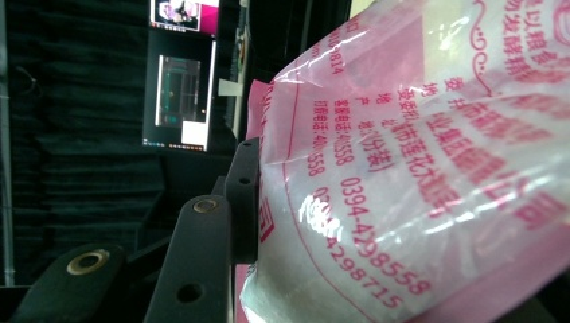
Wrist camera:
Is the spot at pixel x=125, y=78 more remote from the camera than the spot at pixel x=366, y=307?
yes
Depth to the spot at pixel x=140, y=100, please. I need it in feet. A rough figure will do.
6
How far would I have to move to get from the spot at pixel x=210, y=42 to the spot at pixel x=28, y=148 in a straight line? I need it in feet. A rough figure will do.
5
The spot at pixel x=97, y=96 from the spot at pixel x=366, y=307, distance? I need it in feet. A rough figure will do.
7
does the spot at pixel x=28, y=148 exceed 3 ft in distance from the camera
yes
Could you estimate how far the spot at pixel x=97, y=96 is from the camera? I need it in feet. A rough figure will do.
6
